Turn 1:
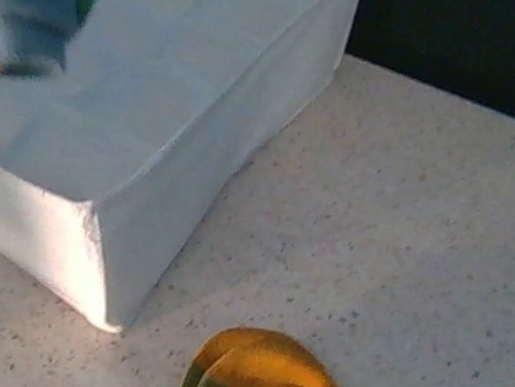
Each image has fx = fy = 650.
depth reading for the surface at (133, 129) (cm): 35.9
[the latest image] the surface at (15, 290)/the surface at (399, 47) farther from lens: surface at (399, 47)
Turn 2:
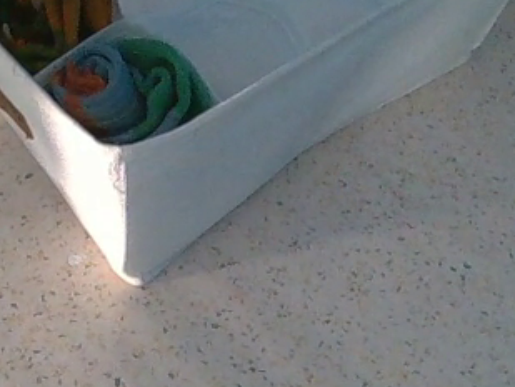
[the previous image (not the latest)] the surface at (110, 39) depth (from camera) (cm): 43.0
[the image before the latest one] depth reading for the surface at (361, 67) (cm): 59.0
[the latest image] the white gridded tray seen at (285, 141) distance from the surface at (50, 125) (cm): 13.5
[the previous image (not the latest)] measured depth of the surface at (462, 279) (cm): 43.0
